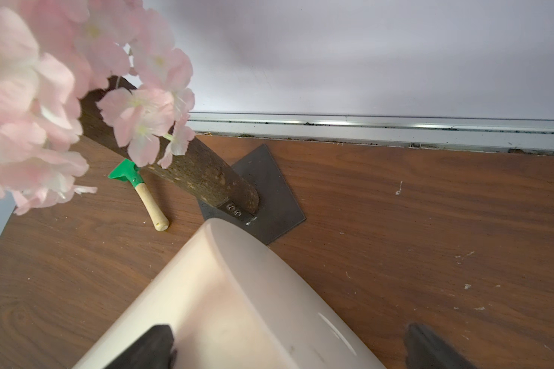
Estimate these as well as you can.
Input: Tell me the sideways offset of the dark base plate seen at (280, 215) relative to the end effector. [cm] Digits only. Use signs: + is right.
Output: +0.3
Input: What's the approach distance from the fingertips to the dark base plate seen at (280, 215), in cm? Digits only.
Output: 25.9
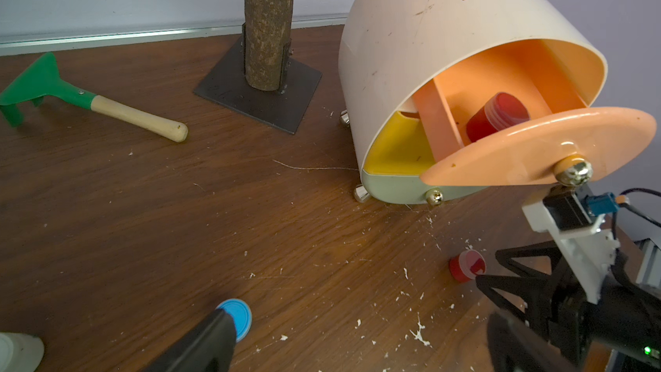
Input: Tell me the sideways offset of the dark base plate seen at (277, 108) relative to the end effector. [cm] Digits only. Count right as positive.
Output: -11.9
Input: What's the approach distance from the fingertips to the dark base plate seen at (277, 108), in cm? Digits only.
Output: 32.1
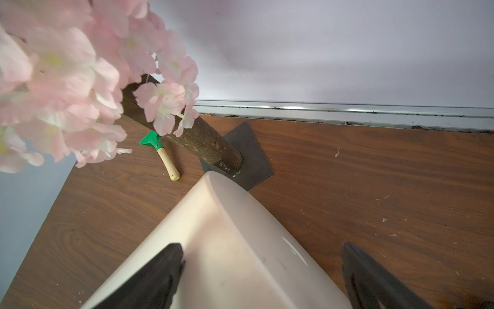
Input: Tell me the sideways offset of the dark base plate seen at (256, 170) relative to the end effector. [cm] Digits only. Count right as positive.
Output: +0.3
Input: What's the approach distance from the fingertips to the dark base plate seen at (256, 170), in cm? Digits only.
Output: 25.7
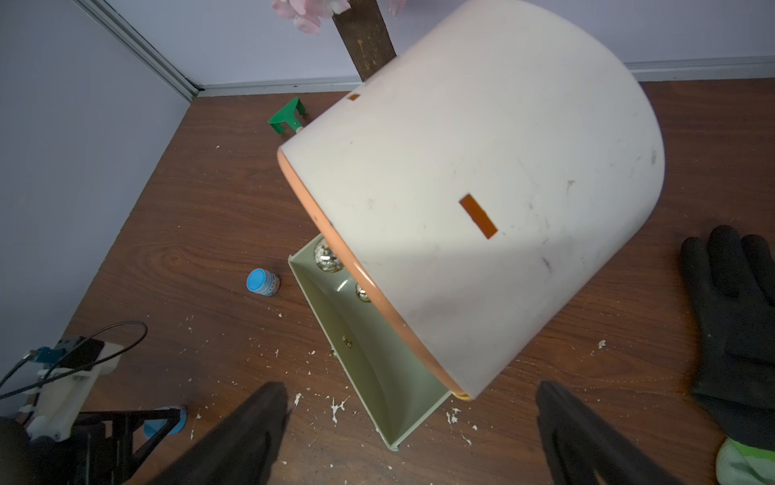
Input: Tell me the sideways offset of the blue can seen at (262, 280) relative to the end effector. [cm] Digits only. Positive means right.
Output: -20.8
Input: What's the approach distance from the fingertips to the blue can seen at (262, 280), in cm? Digits only.
Output: 28.0
